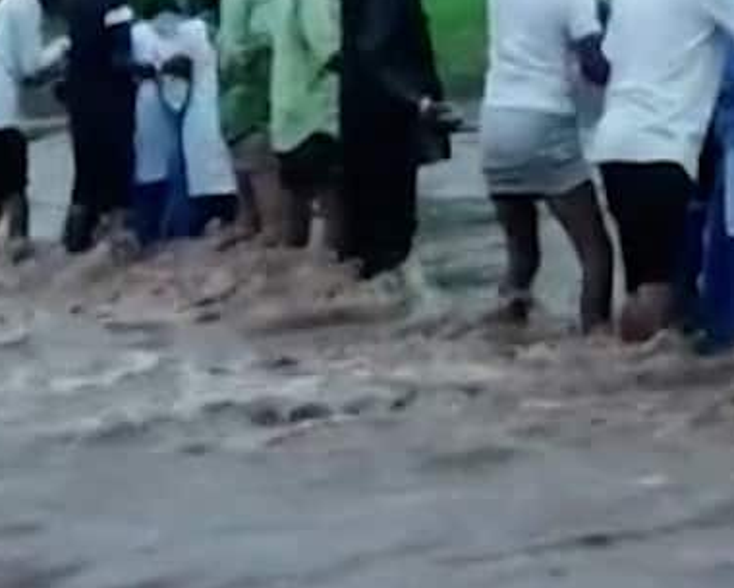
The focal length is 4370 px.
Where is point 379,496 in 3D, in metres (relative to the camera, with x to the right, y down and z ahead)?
(0.03, 0.46, 10.03)

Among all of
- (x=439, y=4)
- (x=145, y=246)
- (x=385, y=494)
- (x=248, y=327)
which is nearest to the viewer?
(x=385, y=494)

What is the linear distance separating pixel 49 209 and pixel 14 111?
4646mm

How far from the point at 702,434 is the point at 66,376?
2.39 meters

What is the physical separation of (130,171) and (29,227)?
2732 mm

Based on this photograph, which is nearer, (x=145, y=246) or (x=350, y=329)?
(x=350, y=329)

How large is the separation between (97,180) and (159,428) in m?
5.88

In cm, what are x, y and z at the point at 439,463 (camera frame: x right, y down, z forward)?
(18, 41, 1065)

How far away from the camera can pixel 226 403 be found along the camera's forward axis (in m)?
12.0

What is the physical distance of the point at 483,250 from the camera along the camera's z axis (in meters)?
17.9

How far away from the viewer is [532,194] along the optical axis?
43.0ft

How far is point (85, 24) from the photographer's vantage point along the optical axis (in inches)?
657

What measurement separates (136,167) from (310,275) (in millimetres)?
2324

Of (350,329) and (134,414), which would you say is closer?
(134,414)

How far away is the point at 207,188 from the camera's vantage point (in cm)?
1682

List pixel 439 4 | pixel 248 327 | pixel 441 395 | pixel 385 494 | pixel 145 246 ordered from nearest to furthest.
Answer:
pixel 385 494, pixel 441 395, pixel 248 327, pixel 145 246, pixel 439 4

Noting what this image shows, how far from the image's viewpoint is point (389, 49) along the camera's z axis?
1410 centimetres

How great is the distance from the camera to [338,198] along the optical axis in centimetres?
1514

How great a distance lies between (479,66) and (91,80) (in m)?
20.5

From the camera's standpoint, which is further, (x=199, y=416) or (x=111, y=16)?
(x=111, y=16)

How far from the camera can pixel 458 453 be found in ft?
35.4

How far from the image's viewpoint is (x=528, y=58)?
12935mm

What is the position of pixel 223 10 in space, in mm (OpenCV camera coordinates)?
(-553, -1087, 16793)
